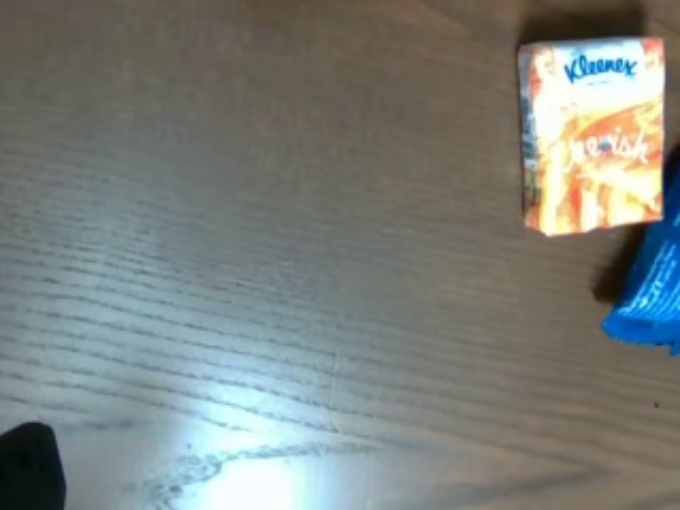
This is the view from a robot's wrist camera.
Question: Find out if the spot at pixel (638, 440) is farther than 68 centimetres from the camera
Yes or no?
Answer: No

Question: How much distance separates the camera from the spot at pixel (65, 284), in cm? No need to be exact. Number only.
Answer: 28

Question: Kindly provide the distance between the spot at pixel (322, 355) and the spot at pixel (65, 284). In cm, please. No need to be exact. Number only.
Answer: 11

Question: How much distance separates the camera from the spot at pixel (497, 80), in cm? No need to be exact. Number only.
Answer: 28

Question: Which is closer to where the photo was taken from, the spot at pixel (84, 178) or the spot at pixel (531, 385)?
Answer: spot at pixel (84, 178)

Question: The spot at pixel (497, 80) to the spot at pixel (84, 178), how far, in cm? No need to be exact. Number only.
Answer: 17

